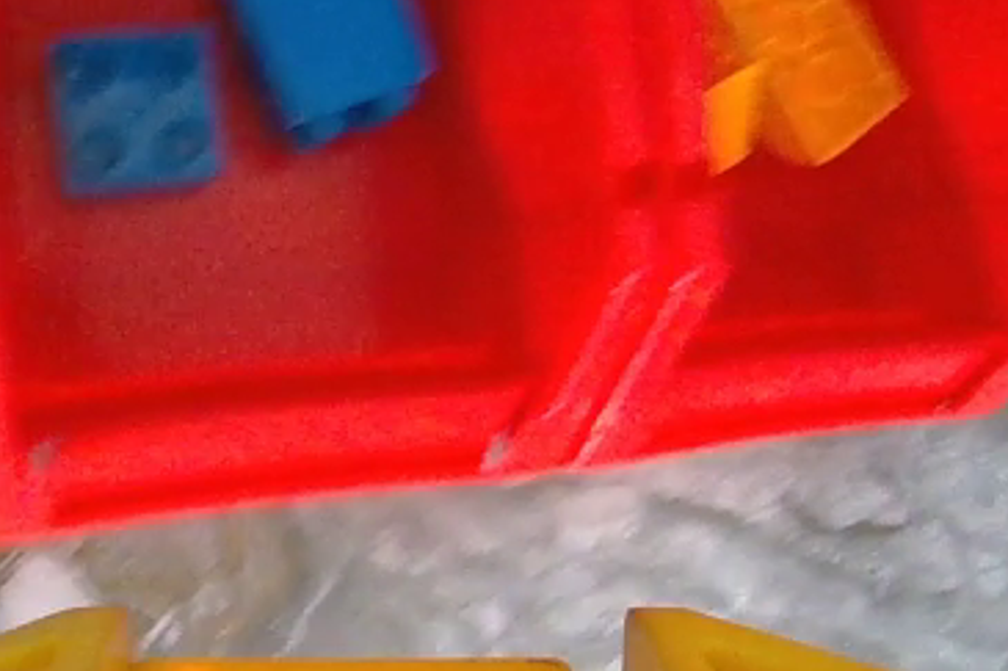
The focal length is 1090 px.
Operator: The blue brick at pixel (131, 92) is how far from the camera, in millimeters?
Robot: It's 218 millimeters away.
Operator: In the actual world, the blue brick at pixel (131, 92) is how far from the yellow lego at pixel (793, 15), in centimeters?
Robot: Around 16.0 centimeters, point to point.
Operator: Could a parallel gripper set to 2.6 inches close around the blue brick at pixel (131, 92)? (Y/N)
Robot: Y
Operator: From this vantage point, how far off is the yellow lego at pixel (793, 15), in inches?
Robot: Approximately 10.3 inches.
